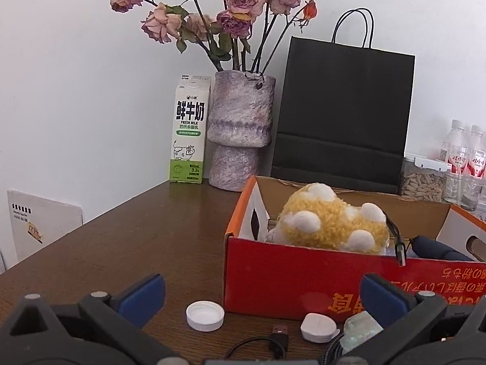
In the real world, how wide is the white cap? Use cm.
3 cm.
